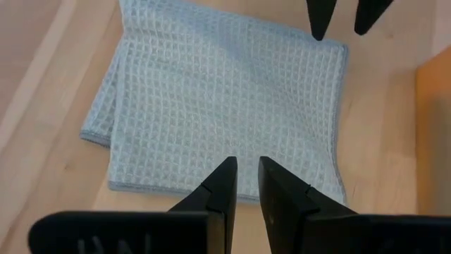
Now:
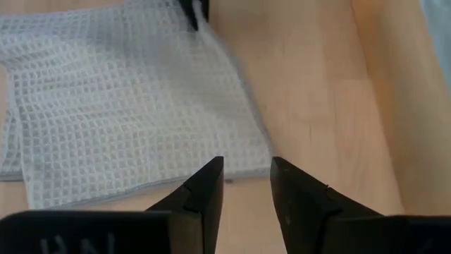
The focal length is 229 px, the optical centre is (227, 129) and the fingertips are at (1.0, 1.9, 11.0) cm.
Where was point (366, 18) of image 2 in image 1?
[425, 104]
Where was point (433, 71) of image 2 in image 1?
out of view
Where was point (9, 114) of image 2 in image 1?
[110, 76]
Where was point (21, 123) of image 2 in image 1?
[124, 91]
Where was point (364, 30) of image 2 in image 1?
[422, 114]
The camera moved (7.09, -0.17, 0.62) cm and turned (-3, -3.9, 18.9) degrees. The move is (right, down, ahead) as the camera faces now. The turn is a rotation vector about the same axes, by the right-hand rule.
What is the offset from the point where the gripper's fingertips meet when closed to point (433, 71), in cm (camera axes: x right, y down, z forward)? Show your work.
Same point in image 1: out of view, so can't triangulate
Depth by eye ≈ 15.2 cm
Right of the camera ≈ 13.9 cm
Down from the camera ≈ -3.9 cm
From the fingertips = (right, down, depth) - fingertips = (13.9, -3.9, 15.2) - (1.0, 1.9, 11.0) = (12.9, -5.8, 4.2) cm
Would the fingertips close on that exact spot? no
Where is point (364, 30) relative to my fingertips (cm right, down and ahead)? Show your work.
Same point in image 1: (422, 114)
Lens distortion: small
With the camera's turn undone = (422, 114) rotated by (3, 3.9, -18.9) degrees = (434, 31)
Parallax in x = 434 - 364 = 70 px
Pixels from centre = 434 - 227 = 207 px
Depth = (focal length · move right - pixels from centre · move ahead) / parallax = (229 · 7.09 - 207 · 0.62) / 70 = (1623.61 - 128.34) / 70 = 1495.27 / 70 = 21.4 cm
Right of the camera ≈ 13.0 cm
Down from the camera ≈ -9.3 cm
From the fingertips = (right, down, depth) - fingertips = (13.0, -9.3, 21.4) - (1.0, 1.9, 11.0) = (12.0, -11.2, 10.4) cm
Would the fingertips close on that exact spot? no
